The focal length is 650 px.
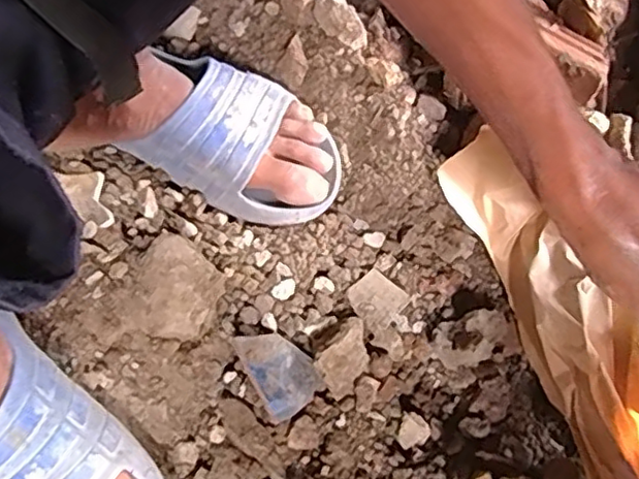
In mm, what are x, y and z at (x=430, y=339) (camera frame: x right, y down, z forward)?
(82, 73, 468)

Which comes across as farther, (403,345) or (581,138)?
(403,345)

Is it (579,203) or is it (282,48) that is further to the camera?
(282,48)

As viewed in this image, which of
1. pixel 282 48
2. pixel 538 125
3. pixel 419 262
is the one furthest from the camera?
pixel 282 48

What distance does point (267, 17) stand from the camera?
57.5 centimetres

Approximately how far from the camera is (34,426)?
0.363m

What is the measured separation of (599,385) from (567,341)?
0.034m

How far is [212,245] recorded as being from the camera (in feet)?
1.614

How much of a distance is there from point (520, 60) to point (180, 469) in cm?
32.7

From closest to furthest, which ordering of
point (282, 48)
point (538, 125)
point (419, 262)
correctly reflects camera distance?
point (538, 125)
point (419, 262)
point (282, 48)

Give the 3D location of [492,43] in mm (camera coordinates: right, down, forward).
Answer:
(73, -83, 265)

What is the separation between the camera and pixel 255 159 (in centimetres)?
49.0

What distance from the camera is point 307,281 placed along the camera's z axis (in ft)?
1.614

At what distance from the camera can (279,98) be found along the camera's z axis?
20.45 inches

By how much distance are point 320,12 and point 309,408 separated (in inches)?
12.41

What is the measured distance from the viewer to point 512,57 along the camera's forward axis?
265 mm

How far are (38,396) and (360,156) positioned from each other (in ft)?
0.929

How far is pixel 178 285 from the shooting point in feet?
1.443

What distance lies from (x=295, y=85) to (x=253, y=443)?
29.1 cm

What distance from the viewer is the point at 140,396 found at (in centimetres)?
43.3

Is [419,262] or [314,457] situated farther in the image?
[419,262]

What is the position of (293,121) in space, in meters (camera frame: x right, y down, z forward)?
(-0.019, -0.095, 0.526)

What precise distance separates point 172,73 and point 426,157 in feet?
0.651
